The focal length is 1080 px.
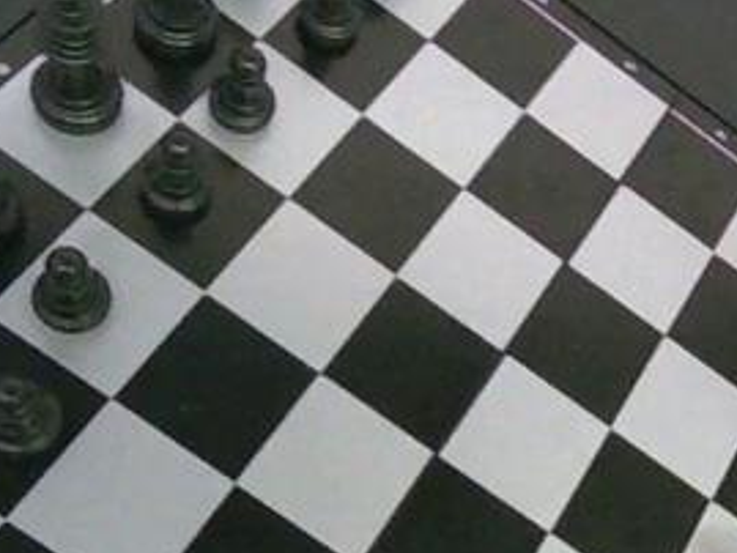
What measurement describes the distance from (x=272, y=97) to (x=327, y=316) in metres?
0.06

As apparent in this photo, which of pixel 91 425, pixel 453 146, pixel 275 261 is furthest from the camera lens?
pixel 453 146

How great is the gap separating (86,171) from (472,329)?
0.312 feet

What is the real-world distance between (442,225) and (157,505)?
9.5cm

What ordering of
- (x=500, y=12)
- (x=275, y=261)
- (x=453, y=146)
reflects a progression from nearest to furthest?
(x=275, y=261) < (x=453, y=146) < (x=500, y=12)

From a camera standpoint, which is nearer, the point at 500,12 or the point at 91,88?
the point at 91,88

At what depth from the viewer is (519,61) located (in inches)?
11.75

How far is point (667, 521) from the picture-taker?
25.1 cm

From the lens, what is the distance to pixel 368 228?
26.9 cm

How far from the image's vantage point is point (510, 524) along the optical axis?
0.802 ft

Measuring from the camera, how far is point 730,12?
0.34 metres

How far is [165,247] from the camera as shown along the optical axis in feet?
0.84

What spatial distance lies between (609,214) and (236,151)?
9.7cm

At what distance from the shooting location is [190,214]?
0.845ft

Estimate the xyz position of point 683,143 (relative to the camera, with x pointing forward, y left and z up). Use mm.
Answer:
(299, -89, 38)

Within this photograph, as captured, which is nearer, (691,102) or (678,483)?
(678,483)

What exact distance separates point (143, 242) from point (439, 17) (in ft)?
0.34

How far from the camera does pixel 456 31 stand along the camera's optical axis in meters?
0.30

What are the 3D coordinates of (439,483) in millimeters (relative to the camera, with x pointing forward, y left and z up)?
(245, -16, -47)

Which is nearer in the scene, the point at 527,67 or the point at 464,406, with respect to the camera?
the point at 464,406

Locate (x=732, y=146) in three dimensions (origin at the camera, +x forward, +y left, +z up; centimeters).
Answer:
(30.3, -10.5, 3.8)

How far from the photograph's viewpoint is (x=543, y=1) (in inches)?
12.17

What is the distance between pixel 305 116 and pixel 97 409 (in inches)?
3.48
